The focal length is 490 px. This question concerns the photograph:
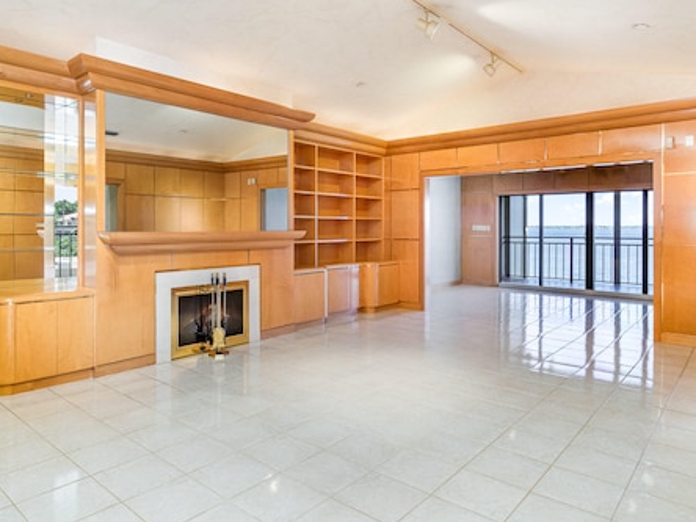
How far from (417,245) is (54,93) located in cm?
574

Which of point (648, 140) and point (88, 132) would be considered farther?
point (648, 140)

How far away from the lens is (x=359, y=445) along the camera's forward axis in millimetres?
3131

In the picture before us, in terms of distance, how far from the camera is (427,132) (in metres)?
8.10

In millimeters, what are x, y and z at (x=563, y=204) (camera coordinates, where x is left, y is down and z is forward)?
(-4774, -1275, 11180)

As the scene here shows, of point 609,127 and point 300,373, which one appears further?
point 609,127

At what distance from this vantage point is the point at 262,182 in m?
5.94

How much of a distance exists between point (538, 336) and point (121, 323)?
194 inches

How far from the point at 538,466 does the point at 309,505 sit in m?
1.36

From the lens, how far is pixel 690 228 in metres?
6.01

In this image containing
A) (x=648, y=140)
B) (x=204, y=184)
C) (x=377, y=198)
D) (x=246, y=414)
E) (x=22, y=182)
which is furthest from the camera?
(x=377, y=198)

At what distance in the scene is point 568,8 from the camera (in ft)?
14.5

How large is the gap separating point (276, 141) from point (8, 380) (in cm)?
381

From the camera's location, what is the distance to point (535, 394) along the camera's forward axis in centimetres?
418

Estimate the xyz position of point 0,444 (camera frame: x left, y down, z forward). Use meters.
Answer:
(2.22, 1.17, 3.06)

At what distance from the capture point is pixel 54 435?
3213 millimetres

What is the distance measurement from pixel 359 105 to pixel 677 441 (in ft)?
18.3

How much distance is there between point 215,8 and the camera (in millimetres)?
4181

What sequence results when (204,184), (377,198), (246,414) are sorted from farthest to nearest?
(377,198), (204,184), (246,414)

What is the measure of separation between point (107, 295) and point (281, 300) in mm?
2287

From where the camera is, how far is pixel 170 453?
297 cm

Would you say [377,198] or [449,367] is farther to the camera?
[377,198]

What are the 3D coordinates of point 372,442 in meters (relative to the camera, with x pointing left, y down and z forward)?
(-0.15, 1.15, 3.18)
